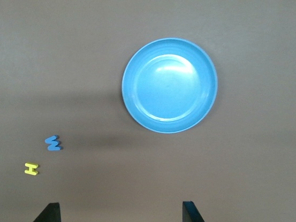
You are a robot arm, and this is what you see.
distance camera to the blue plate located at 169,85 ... 45.0 centimetres.
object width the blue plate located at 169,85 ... 19.9 centimetres.
